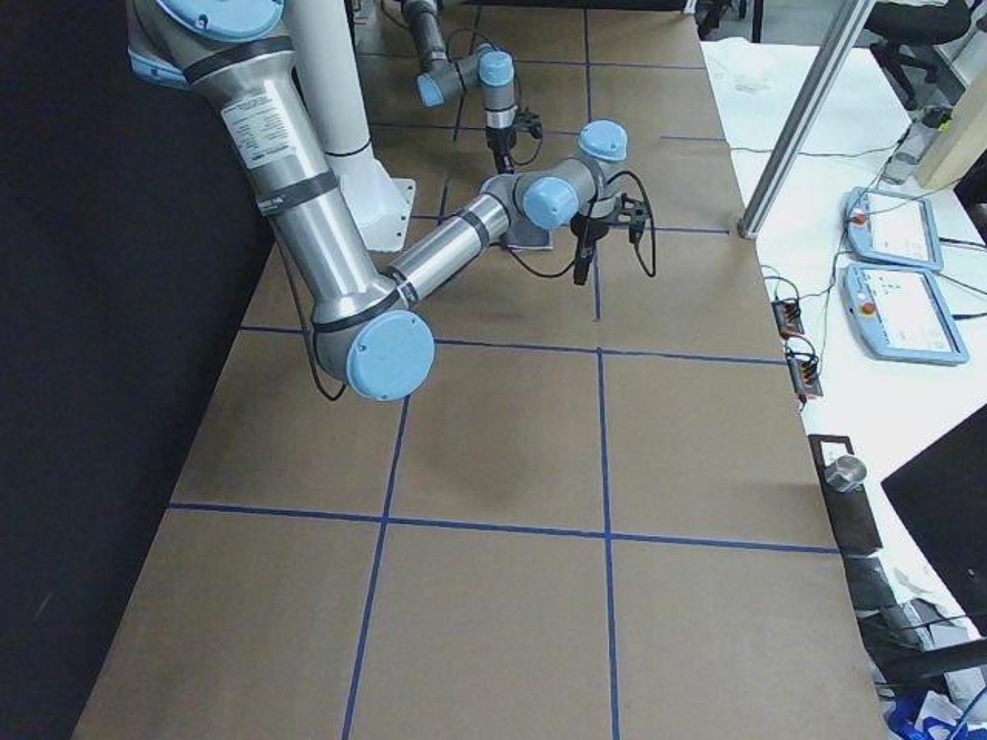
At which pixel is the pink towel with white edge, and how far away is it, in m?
(522, 233), 1.428 m
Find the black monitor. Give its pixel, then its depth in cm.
(943, 489), 87.8 cm
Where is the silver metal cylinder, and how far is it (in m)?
(848, 472), 1.094 m
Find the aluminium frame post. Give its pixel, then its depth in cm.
(756, 211), 137.8 cm
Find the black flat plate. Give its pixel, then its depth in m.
(853, 526), 1.054 m
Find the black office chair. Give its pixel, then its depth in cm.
(904, 34), 304.2 cm
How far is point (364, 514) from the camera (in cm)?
102.9
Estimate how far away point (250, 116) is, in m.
0.58
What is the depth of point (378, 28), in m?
2.06
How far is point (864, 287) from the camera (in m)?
1.45
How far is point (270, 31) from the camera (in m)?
0.56
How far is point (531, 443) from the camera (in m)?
1.11
